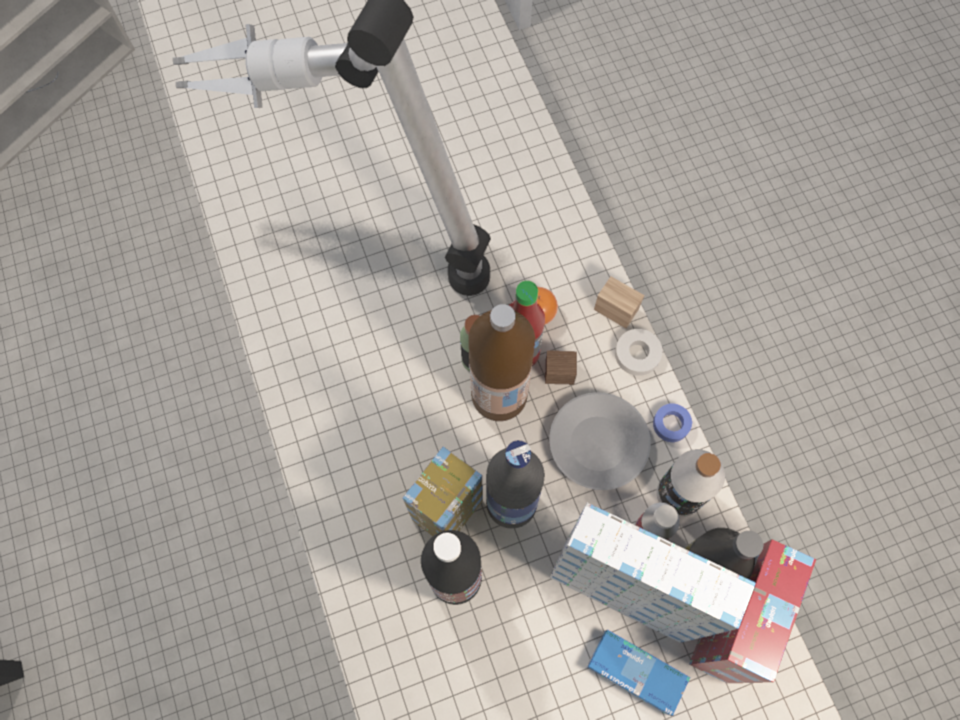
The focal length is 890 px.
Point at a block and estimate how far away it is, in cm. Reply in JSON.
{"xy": [618, 302], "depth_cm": 137.5}
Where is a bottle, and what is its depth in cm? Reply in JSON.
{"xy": [514, 485], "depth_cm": 110.8}
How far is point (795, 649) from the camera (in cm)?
124.9
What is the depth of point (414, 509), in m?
1.18
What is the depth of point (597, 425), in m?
1.36
